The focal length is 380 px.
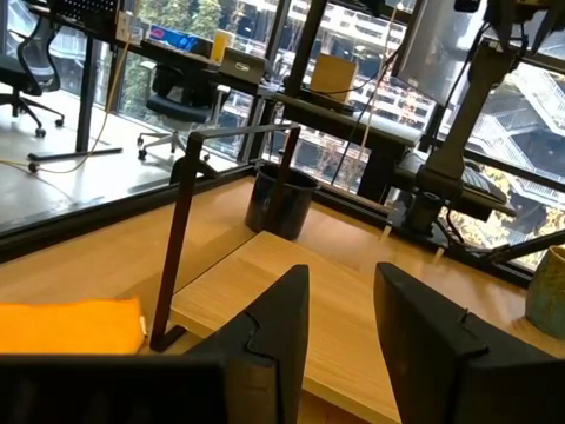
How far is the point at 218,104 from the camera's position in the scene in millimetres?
3260

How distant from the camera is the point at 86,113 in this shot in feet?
9.119

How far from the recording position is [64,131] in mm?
3157

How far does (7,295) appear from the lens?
1.043 feet

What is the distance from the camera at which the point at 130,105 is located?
3.527 meters

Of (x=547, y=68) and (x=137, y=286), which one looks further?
(x=547, y=68)

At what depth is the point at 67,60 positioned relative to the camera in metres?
3.375

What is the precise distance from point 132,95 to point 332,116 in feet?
9.456

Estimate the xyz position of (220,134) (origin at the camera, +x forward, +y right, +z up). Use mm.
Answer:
(264, -42, 53)

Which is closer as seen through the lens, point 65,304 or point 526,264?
point 65,304

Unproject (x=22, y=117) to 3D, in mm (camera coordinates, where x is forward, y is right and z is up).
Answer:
(3183, -2085, 763)

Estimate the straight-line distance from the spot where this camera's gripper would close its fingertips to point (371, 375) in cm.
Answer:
21.4

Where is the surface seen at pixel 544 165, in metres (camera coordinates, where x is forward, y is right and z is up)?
(2.793, 2.015, 0.359)

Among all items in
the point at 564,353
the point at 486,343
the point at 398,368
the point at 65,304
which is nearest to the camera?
the point at 486,343

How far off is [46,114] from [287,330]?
3.852 m

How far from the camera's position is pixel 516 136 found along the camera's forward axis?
9.200ft

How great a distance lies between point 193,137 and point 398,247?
1.696 feet

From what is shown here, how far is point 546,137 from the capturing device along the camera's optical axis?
2.733 meters

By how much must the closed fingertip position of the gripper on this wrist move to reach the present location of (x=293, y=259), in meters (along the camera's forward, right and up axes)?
(0.317, -0.004, -0.033)

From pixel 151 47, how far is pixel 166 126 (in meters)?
1.454

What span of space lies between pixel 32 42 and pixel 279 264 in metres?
3.018

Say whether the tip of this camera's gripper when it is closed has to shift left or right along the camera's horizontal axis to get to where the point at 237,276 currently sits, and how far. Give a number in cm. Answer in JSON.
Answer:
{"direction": "left", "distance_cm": 5.9}

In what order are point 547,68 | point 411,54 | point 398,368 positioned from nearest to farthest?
point 398,368 → point 411,54 → point 547,68

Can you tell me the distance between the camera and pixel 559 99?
2640 mm

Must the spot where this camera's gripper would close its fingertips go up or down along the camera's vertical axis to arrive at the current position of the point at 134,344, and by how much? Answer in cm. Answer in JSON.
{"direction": "down", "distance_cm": 8.3}

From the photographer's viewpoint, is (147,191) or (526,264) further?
(526,264)

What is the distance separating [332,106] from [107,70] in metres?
2.590
